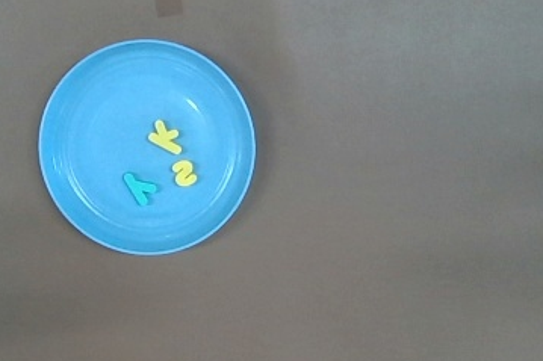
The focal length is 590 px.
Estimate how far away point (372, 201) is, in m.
0.568
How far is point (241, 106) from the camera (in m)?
0.531
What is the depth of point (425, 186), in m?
0.566
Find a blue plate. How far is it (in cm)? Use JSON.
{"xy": [147, 148], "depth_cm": 55.4}
